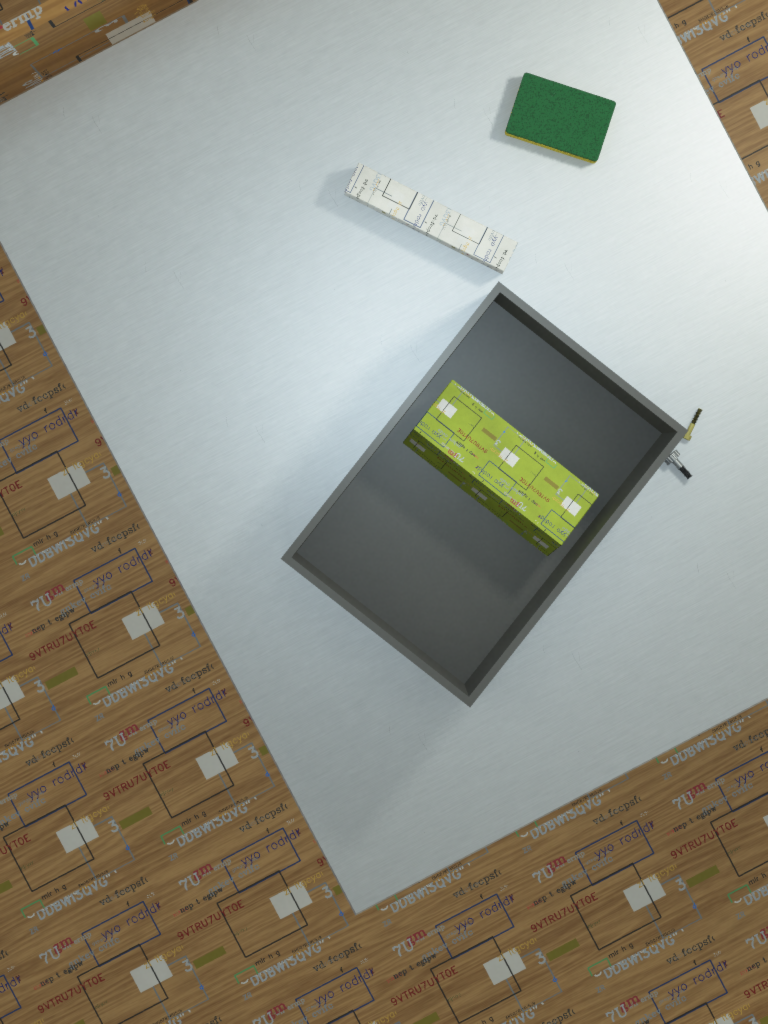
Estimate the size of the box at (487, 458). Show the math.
True size: about 20.6 cm
Endpoints: (428, 411), (574, 526)
Size in the image = sqrt((574 - 428)^2 + (526 - 411)^2) = 186 px
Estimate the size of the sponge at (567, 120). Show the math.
True size: about 10.9 cm
Endpoints: (514, 103), (606, 133)
Size in the image = sqrt((606 - 514)^2 + (133 - 103)^2) = 97 px
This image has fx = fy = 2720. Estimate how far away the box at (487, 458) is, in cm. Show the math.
Distance = focal length * true size / size in the image = 2720 * 20.6 / 186 = 301.2 cm
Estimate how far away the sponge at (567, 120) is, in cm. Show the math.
Distance = focal length * true size / size in the image = 2720 * 10.9 / 97 = 305.6 cm
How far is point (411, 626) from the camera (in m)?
3.105
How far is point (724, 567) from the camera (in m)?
3.106
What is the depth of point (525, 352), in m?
3.099
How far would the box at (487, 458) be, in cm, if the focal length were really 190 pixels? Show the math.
Distance = focal length * true size / size in the image = 190 * 20.6 / 186 = 21.0 cm
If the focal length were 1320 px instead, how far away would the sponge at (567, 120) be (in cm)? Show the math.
Distance = focal length * true size / size in the image = 1320 * 10.9 / 97 = 148.3 cm
